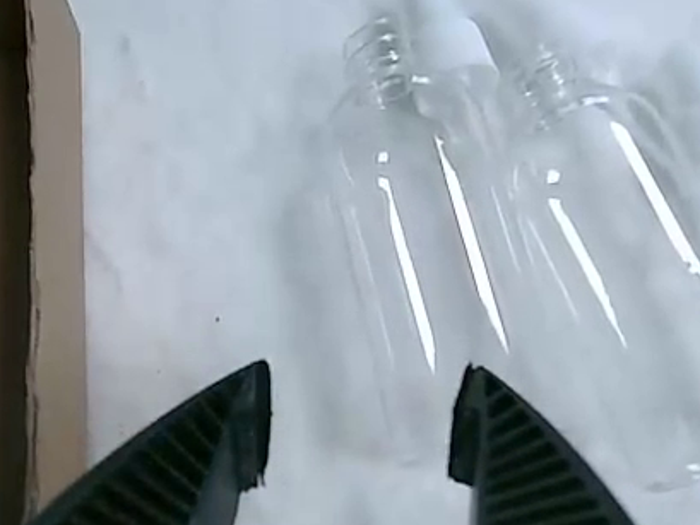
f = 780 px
Q1. Find how much deeper pixel (19, 348) is than pixel (106, 519) in this image.
(a) 10.1 centimetres
(b) 17.7 centimetres
A1. a

Q2. what is distance of pixel (89, 272) to the camera
(a) 21.1 centimetres
(b) 42.0 centimetres
A2. a

Q3. Checking: how far is pixel (608, 180) from my camera right now?
(a) 22.8 centimetres
(b) 12.5 centimetres
A3. a

